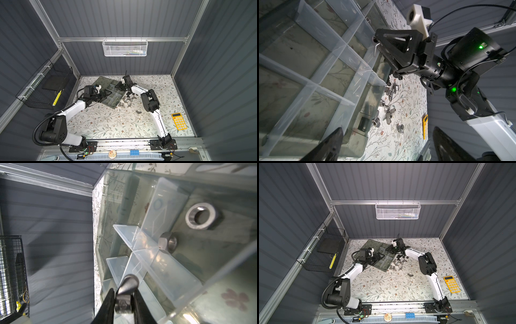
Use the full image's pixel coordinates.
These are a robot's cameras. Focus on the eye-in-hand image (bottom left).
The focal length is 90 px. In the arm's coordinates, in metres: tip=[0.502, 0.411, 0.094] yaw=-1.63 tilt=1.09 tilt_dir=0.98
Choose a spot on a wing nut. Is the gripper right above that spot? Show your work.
Wing nut: at (126, 296)
Where the gripper would land: (166, 277)
Error right in the picture ≈ 0.011 m (measured in the arm's xy plane; from this camera angle, the point appears left of the landing spot)
Error up in the picture ≈ 0.003 m
Picture right, in the arm's axes = (cos(yaw), sin(yaw)) = (cos(-1.63), sin(-1.63)) = (-0.059, -0.998)
Picture up, in the arm's axes = (-sin(yaw), cos(yaw)) = (0.998, -0.059)
Move = error right · picture right + error up · picture up = 0.011 · (-0.059, -0.998) + 0.003 · (0.998, -0.059) = (0.002, -0.011) m
New position = tip + move = (0.502, 0.411) + (0.002, -0.011) = (0.504, 0.400) m
Distance to move = √(0.002² + (-0.011)²) = 0.011 m
Lined up (within 0.02 m)? 0.011 < 0.02, so yes
